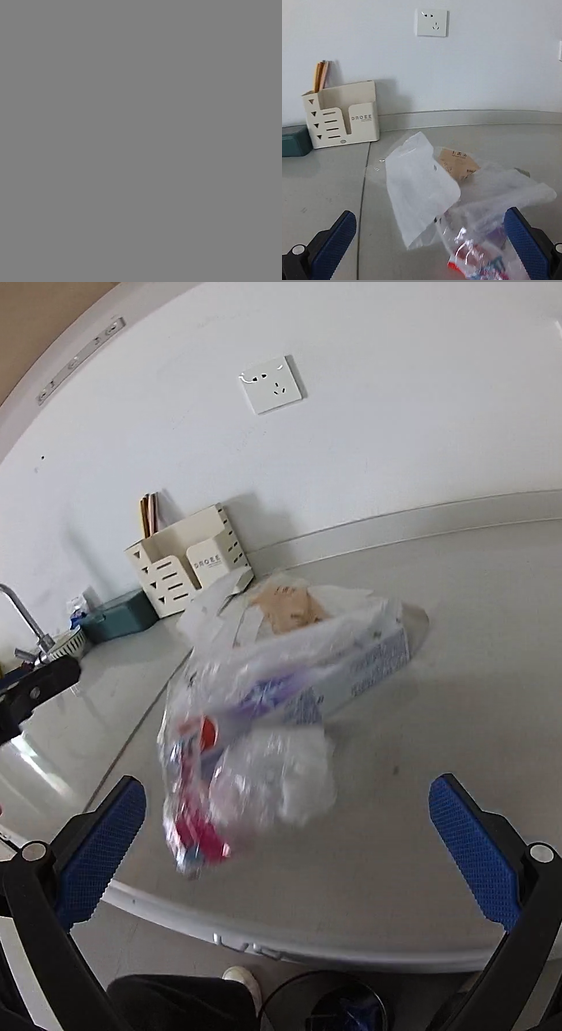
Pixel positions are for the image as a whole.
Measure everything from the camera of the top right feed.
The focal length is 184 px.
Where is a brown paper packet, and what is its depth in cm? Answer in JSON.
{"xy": [459, 164], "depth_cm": 33.1}
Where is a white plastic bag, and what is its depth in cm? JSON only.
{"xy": [419, 192], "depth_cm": 26.4}
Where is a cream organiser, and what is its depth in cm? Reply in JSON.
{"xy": [341, 117], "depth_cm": 45.0}
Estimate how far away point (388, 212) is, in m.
0.299
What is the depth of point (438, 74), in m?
0.531
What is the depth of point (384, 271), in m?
0.206
